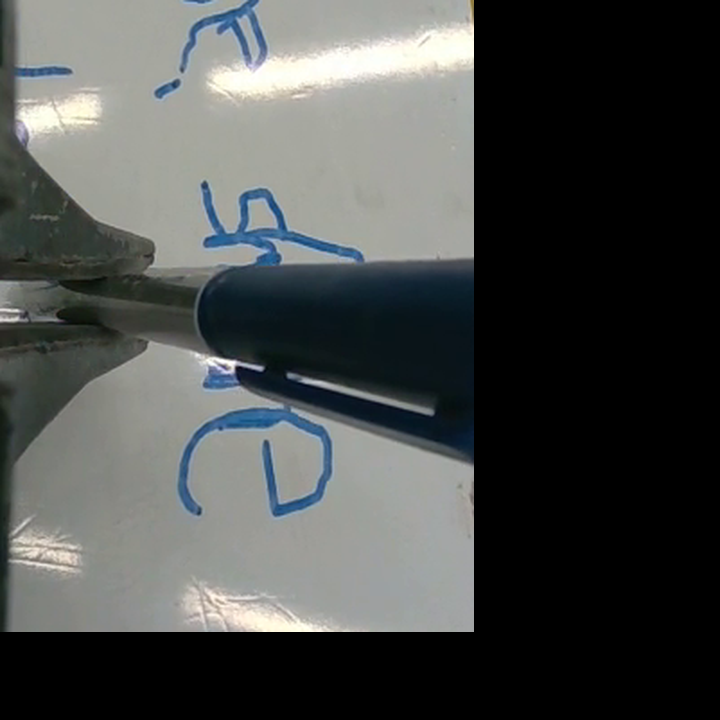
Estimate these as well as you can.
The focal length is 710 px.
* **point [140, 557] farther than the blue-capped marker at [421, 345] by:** 0.125m.
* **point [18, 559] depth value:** 0.169m.
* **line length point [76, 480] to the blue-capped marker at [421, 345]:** 0.144m.
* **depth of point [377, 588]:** 0.181m.
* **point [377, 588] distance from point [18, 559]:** 0.091m.
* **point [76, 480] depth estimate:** 0.177m.
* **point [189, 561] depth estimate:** 0.176m.
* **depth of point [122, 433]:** 0.181m.
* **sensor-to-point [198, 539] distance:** 0.177m.
